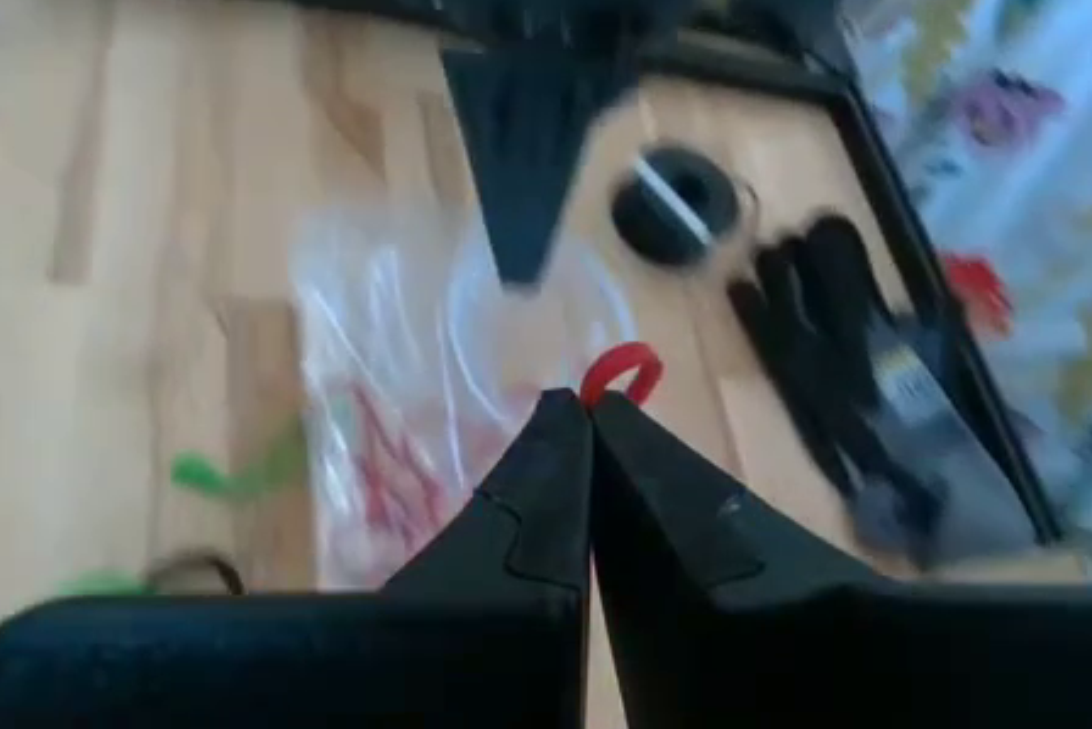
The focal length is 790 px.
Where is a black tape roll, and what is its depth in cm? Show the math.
Location: (681, 191)
Opposite edges: (639, 252), (713, 161)
Apparent span = sqrt((713 - 639)^2 + (252 - 161)^2) = 117 px
Real span ≈ 7.2 cm
Depth = focal length * real span / apparent span = 790 * 7.2 / 117 = 48.6 cm
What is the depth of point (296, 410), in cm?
33.5
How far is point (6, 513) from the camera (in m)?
0.276
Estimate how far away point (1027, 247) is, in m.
1.252
